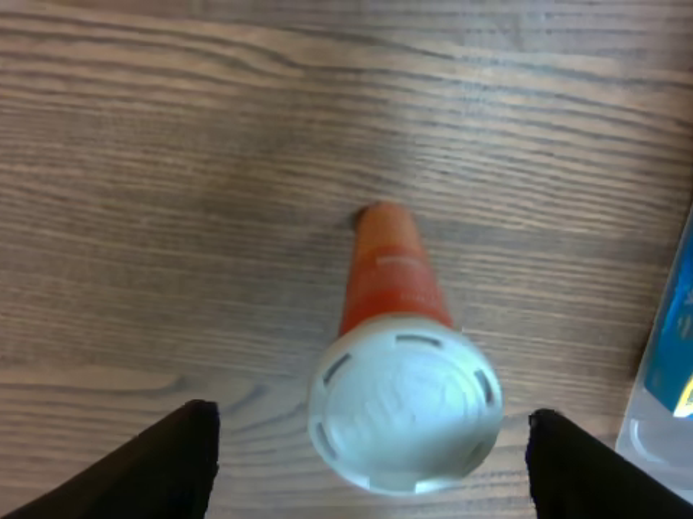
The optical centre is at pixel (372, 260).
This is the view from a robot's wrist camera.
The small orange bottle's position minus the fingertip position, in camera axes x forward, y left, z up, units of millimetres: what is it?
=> [-17, -5, 19]
